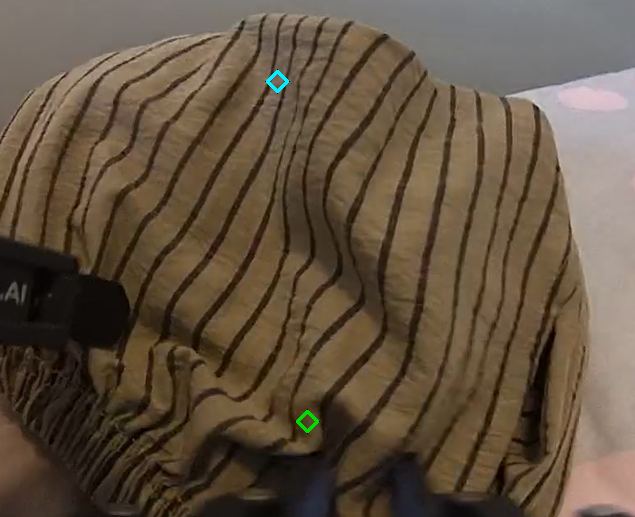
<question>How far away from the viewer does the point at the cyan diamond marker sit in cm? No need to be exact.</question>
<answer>21 cm</answer>
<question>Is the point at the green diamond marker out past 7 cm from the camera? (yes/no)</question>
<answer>yes</answer>
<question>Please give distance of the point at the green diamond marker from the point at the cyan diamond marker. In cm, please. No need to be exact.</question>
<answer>12 cm</answer>
